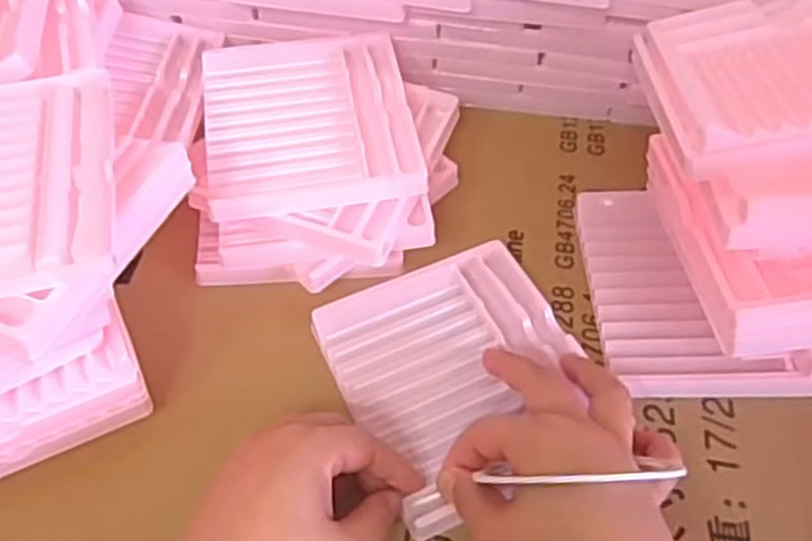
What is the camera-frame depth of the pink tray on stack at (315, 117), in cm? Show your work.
Edges: (204, 137), (410, 111)
Real span across the view ≈ 13.5 cm
Span in the image = √((410 − 204)² + (137 − 111)²) = 208 px
Focal length ≈ 820 px
Depth = focal length × real span ÷ span in the image = 820 × 13.5 ÷ 208 = 53.2 cm
